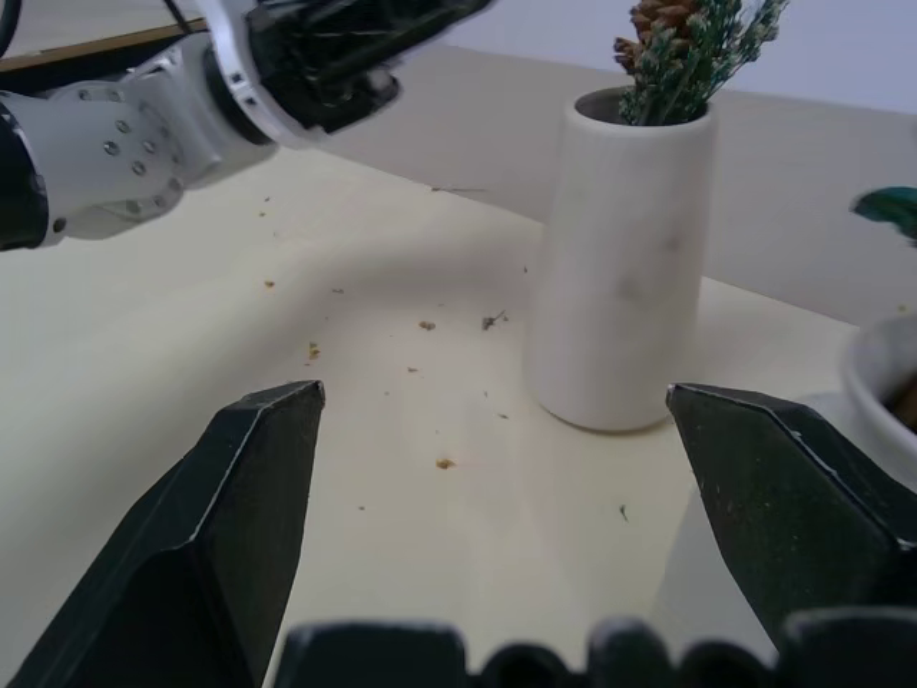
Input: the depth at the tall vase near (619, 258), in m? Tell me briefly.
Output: The range from the camera to the tall vase near (619, 258) is 0.215 m.
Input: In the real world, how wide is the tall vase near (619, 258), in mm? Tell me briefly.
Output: The estimated width of the tall vase near (619, 258) is 67 mm.
